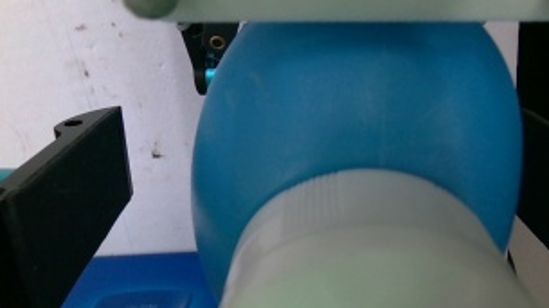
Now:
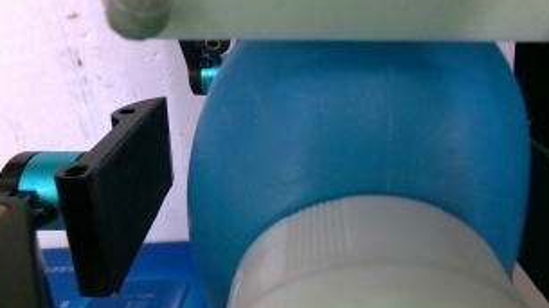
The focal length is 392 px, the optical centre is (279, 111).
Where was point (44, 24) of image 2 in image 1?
[52, 36]
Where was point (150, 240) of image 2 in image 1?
[154, 251]
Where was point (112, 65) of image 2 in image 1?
[118, 76]
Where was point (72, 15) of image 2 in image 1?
[80, 27]
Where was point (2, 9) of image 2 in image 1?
[12, 22]
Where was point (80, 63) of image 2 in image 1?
[86, 74]
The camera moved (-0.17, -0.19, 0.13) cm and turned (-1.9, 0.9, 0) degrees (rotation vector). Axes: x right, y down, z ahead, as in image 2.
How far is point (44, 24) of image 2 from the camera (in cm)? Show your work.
Match in image 1: (52, 36)
Lens distortion: small
Corrected for the turn = (52, 36) rotated by (1.9, -0.9, 0) degrees = (42, 22)
Shift in x = 42 - 44 = -2 px, too small to triangulate
Depth: about 26.4 cm
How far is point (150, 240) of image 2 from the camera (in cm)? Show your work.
Match in image 1: (154, 251)
Lens distortion: small
Corrected for the turn = (154, 251) rotated by (1.9, -0.9, 0) degrees = (149, 237)
Shift in y = 237 - 240 = -3 px, too small to triangulate
Depth: about 32.0 cm
